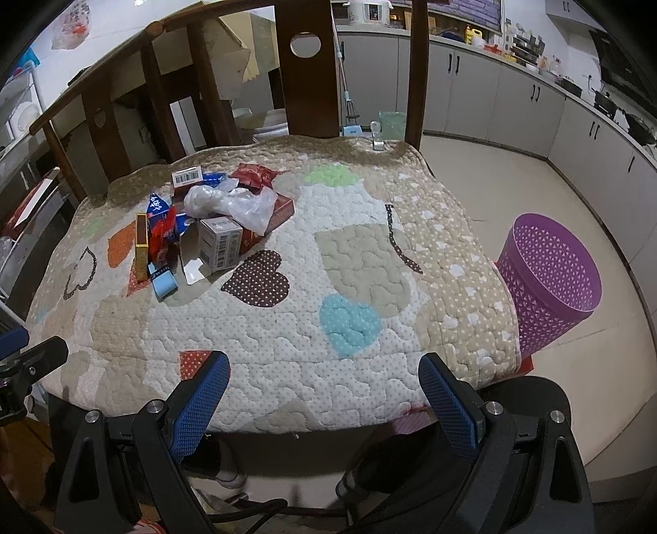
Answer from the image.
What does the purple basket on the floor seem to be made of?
It seems to be made of plastic.
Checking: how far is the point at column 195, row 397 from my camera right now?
7.5 cm
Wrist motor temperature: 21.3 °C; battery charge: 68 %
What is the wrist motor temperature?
The wrist motor temperature is 21.3 °C.
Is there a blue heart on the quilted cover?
Yes, there is a blue heart on it.
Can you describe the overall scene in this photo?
A kitchen is seen through a wide-angle lens, with a quilted, patchwork-patterned cover spread over a surface in the middle. A pile of small boxes and packets sits on the cover, and black gripper jaws with blue pads reach in from the bottom. Grey cabinets line the far side of the room, and a purple basket stands on the tiled floor.
